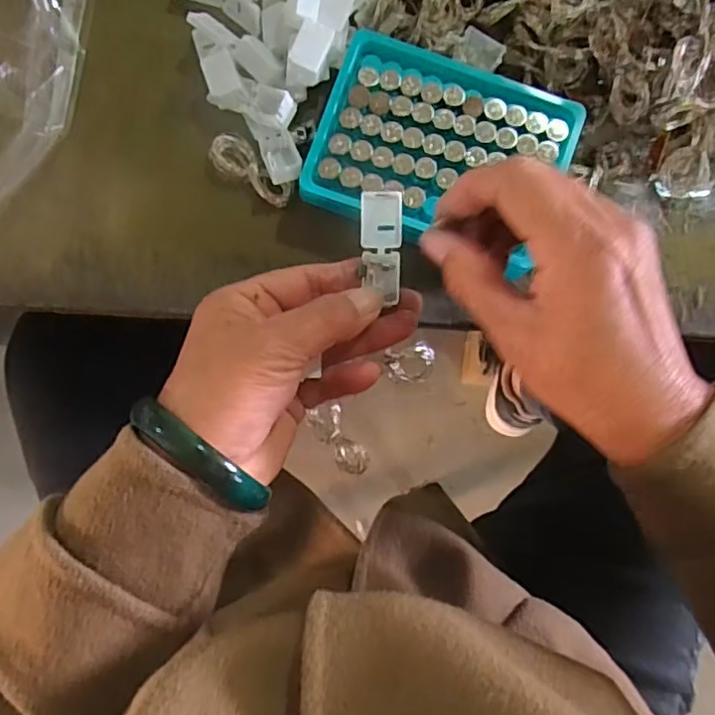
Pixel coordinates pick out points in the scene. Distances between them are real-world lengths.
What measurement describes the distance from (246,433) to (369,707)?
0.108 m

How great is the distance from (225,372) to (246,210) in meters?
0.134

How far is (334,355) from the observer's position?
286 millimetres

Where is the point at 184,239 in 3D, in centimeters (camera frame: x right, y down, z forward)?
(-9.7, -6.6, 33.9)

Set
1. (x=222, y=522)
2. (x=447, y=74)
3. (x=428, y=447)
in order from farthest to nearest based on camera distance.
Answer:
(x=428, y=447)
(x=447, y=74)
(x=222, y=522)

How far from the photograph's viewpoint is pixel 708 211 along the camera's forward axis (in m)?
0.344

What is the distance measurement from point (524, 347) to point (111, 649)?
7.79 inches

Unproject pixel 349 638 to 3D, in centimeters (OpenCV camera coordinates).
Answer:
(-0.3, 10.0, 21.6)

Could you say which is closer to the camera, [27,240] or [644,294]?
[644,294]

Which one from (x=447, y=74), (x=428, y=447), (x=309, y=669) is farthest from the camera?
(x=428, y=447)

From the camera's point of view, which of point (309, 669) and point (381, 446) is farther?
point (381, 446)

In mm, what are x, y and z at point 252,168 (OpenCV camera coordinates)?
(-58, -104, 333)

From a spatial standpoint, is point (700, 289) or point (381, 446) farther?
point (381, 446)

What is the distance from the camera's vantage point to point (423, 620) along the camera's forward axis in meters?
0.216

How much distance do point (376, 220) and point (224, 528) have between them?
15.5 centimetres

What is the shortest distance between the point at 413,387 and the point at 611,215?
2.638 ft

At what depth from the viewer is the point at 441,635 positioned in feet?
0.683

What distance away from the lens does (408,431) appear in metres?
1.032

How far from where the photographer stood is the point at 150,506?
0.230 m

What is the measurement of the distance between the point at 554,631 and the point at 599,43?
0.335 metres

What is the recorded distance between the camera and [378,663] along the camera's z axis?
208 millimetres

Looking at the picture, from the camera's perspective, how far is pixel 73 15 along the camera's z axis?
1.053 feet

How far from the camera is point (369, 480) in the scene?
3.414 feet
